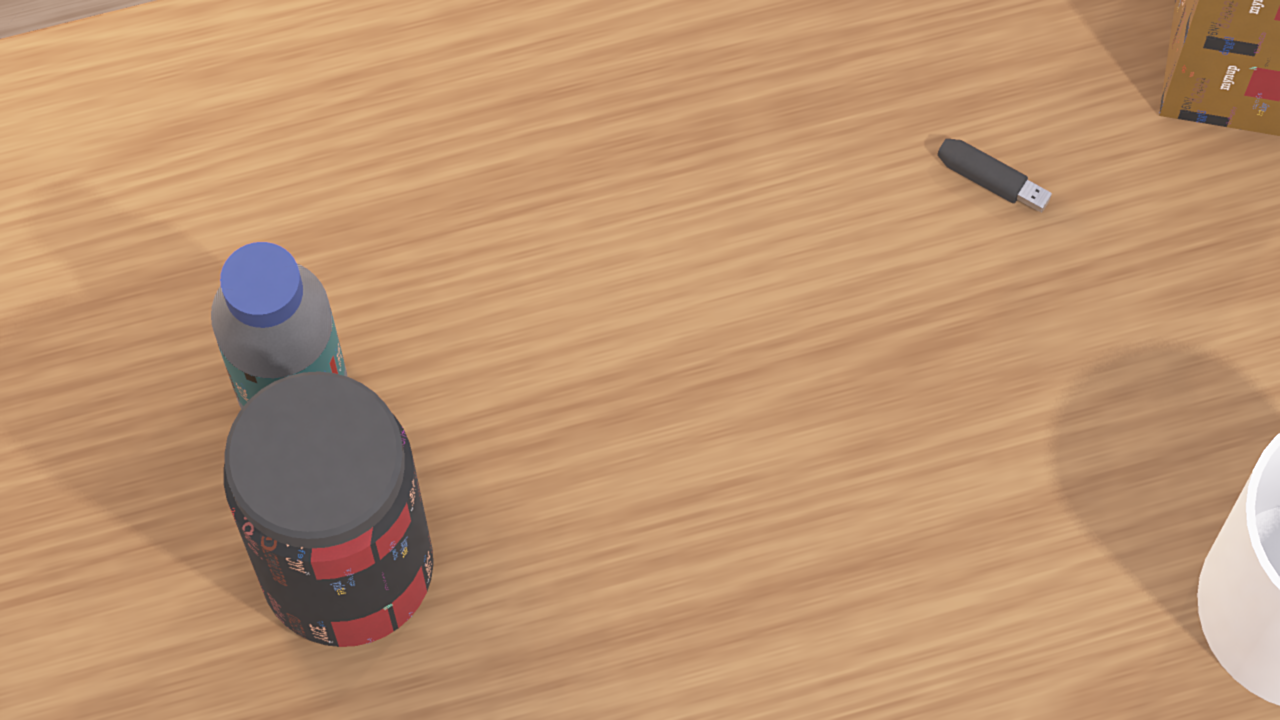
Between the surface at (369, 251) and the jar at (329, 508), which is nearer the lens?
It looks like the jar at (329, 508) is nearer.
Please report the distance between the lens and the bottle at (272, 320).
Estimated at 1.16 meters.
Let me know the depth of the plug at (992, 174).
Estimated at 1.28 meters.
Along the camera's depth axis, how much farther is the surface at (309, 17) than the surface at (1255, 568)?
My estimate is 0.20 meters.
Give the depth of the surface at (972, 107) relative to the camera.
It's 1.30 meters away.
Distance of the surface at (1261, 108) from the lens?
Roughly 1.28 meters.
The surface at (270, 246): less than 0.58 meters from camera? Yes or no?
No.
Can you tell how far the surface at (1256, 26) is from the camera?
Estimated at 1.21 meters.
